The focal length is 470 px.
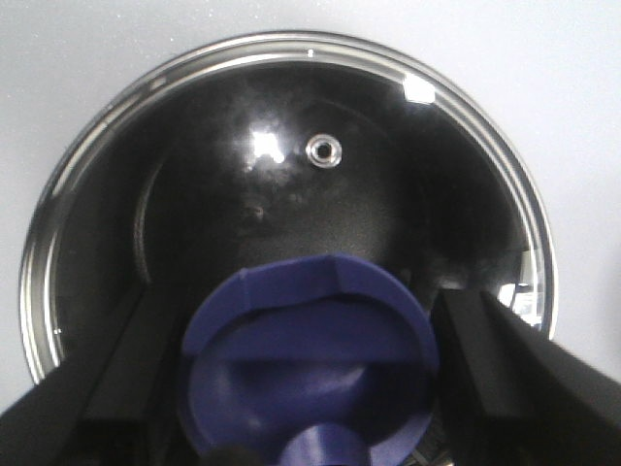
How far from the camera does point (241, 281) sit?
94mm

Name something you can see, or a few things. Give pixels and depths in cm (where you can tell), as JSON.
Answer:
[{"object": "blue knob", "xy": [310, 334], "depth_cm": 9.7}, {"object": "glass lid", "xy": [290, 184]}]

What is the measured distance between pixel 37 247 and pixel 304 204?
12.9 cm

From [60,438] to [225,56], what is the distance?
0.109m

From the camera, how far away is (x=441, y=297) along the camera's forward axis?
0.343ft

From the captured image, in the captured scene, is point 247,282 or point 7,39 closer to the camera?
point 247,282

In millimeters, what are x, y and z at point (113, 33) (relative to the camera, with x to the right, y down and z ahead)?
(-89, -80, 215)

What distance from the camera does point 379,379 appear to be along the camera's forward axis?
98mm

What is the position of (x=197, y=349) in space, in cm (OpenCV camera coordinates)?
(-2.2, 2.7, 9.4)

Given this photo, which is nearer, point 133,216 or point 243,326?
point 243,326

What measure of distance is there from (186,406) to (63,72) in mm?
181

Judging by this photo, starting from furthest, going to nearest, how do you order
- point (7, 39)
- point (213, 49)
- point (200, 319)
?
point (7, 39), point (213, 49), point (200, 319)

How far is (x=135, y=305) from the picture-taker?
0.097 metres

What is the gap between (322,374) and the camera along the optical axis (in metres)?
0.097

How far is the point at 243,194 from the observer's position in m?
0.240

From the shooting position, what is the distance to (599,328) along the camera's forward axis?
272 millimetres

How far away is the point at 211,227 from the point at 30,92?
10.1cm

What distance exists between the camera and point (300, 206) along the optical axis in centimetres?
24.5
